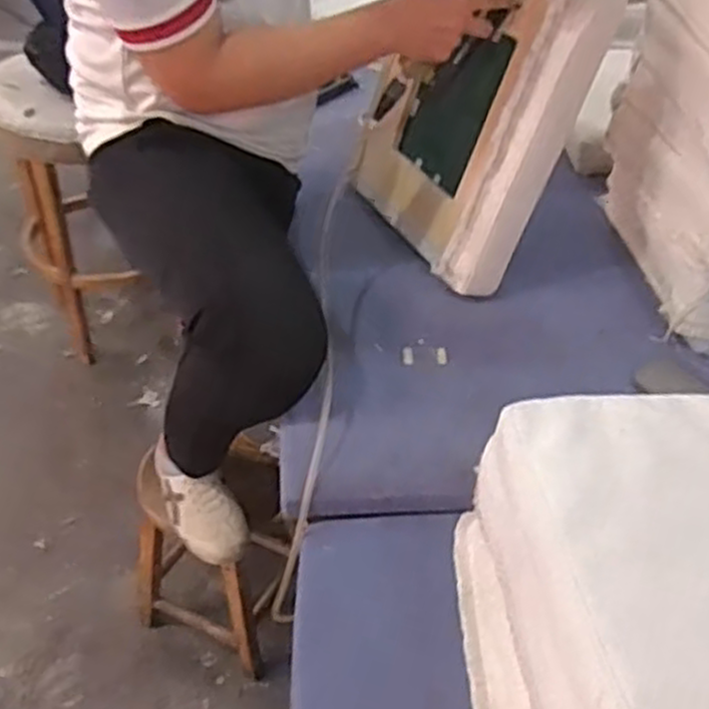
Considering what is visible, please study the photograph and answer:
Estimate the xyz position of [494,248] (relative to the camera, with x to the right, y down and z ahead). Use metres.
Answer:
(0.210, -0.152, 1.200)

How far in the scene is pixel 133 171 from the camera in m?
1.103

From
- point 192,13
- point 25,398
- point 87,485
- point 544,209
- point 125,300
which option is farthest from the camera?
point 125,300

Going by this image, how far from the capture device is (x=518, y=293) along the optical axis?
126.3 cm

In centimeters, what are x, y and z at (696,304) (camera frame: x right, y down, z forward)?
(48.2, -6.6, 111.7)

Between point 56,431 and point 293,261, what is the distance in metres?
1.252

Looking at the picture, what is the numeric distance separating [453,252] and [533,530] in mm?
564

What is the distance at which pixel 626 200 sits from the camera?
1.289m

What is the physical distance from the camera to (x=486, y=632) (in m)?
0.826

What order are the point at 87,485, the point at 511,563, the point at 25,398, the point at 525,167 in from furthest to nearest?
1. the point at 25,398
2. the point at 87,485
3. the point at 525,167
4. the point at 511,563

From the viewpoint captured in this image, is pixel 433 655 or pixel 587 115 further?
pixel 587 115

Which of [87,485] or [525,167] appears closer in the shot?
[525,167]

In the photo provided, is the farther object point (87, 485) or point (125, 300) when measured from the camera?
point (125, 300)

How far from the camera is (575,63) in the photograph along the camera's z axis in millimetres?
1092

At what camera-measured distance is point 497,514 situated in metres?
0.831

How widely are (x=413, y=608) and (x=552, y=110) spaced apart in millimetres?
699

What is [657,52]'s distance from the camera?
1.190m

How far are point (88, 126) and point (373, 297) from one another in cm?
46.8

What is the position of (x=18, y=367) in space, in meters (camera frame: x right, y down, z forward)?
(-0.923, 0.046, 2.209)

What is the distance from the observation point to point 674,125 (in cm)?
115.3

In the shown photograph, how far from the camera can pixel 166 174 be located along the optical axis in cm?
105.5

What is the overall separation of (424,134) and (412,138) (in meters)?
0.024

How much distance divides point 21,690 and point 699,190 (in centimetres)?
144.6
